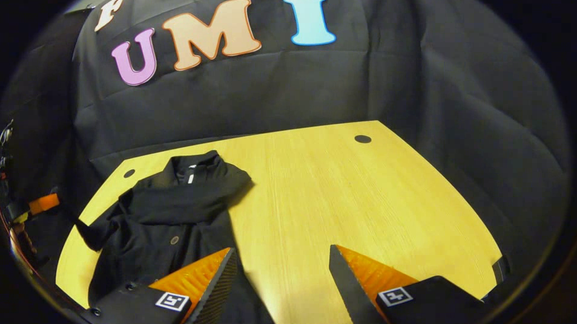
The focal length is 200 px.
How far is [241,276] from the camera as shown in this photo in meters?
0.247

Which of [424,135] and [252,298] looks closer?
[252,298]

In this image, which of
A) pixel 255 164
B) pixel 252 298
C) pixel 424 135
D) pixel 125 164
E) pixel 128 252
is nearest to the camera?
pixel 252 298

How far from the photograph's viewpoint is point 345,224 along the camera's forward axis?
33.2cm

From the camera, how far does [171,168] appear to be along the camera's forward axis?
1.720ft

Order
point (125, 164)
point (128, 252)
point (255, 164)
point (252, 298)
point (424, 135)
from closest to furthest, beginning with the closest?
point (252, 298) < point (128, 252) < point (255, 164) < point (125, 164) < point (424, 135)

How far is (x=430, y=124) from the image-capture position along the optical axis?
0.805 metres

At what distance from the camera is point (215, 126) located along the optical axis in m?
0.819

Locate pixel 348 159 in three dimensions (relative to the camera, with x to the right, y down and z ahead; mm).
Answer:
(162, -10, 522)

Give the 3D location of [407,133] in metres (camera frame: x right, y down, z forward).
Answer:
(0.602, -0.180, 0.872)

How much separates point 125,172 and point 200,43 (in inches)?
25.99

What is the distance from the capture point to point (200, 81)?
705 millimetres

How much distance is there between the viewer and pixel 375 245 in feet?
0.929

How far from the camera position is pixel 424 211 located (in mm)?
329

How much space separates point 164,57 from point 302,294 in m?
0.999

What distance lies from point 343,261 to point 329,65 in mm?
789

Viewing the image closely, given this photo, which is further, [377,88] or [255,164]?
[377,88]

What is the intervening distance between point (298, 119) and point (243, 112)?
9.09 inches

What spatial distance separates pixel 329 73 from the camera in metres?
0.719

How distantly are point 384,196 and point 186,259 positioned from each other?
1.355ft

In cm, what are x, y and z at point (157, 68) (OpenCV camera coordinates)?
(-55.2, -49.1, 63.8)

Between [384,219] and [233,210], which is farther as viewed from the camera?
[233,210]

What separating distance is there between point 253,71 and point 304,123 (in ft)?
1.055
